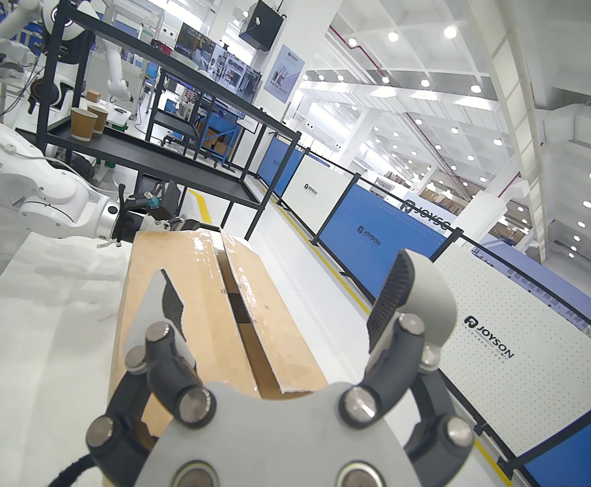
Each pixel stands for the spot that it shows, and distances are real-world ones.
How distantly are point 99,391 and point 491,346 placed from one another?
2355 mm

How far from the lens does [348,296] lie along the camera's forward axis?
244.1cm

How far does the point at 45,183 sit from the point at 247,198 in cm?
71.6

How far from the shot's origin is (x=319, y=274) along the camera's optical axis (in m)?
2.509

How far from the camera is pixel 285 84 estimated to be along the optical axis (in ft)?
11.330

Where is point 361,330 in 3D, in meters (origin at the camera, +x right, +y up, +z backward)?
(0.659, -0.766, -2.024)

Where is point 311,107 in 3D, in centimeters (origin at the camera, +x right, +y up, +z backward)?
(54.9, 338.1, -527.9)

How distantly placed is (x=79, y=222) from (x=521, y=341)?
2.463 m

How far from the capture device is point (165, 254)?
1.121ft

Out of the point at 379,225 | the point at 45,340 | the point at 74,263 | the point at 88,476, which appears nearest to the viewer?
the point at 88,476

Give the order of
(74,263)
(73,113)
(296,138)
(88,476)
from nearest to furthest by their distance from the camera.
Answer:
(88,476) < (74,263) < (73,113) < (296,138)

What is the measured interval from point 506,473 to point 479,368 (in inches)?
28.18

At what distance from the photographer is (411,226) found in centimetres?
232.7

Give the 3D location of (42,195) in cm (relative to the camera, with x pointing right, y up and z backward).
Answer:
(-36.7, 7.9, -30.9)

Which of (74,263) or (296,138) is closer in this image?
(74,263)

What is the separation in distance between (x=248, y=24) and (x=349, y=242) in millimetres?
3491

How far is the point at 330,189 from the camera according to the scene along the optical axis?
127.63 inches

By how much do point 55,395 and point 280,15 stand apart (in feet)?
15.002

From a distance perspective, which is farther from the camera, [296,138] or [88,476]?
[296,138]

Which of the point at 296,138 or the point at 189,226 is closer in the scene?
the point at 189,226

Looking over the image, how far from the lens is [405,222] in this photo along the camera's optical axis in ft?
7.813

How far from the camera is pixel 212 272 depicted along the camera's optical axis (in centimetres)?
35.6

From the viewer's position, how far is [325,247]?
321.9 centimetres
